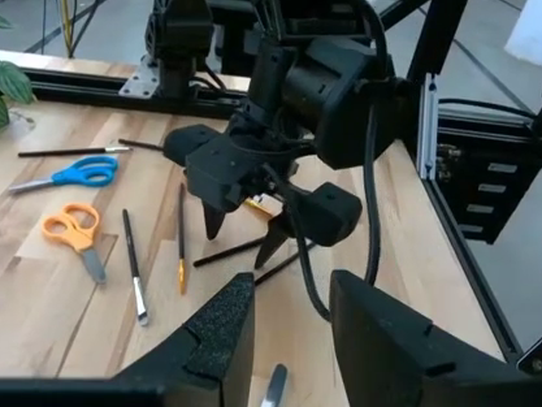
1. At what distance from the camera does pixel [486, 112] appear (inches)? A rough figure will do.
Maybe 30 inches.
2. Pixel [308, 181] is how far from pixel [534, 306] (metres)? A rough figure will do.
Estimated: 1.48 metres.
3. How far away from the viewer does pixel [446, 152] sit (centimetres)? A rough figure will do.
The camera is 68 centimetres from pixel [446, 152].
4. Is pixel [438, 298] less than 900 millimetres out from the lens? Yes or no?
yes
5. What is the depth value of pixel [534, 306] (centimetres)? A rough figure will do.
Somewhere near 160 centimetres.
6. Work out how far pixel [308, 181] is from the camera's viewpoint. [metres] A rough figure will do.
0.55 metres or so.
